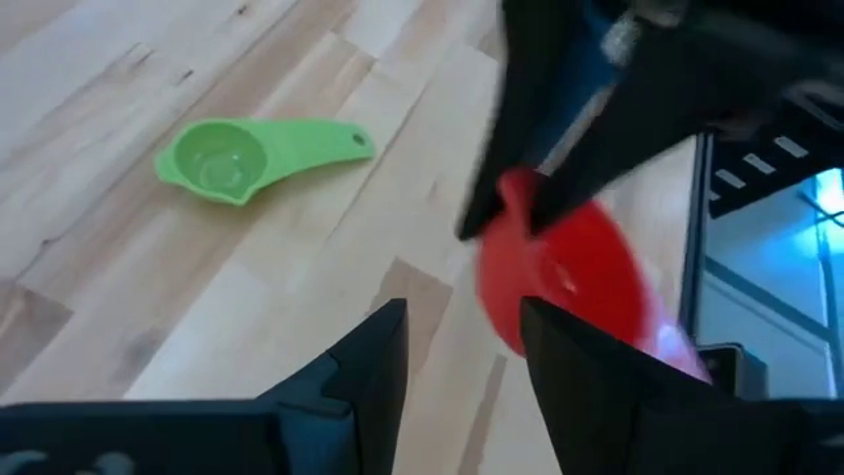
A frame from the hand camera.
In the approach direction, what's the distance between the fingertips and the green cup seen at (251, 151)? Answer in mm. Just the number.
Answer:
176
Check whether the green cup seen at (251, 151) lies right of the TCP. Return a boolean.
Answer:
False
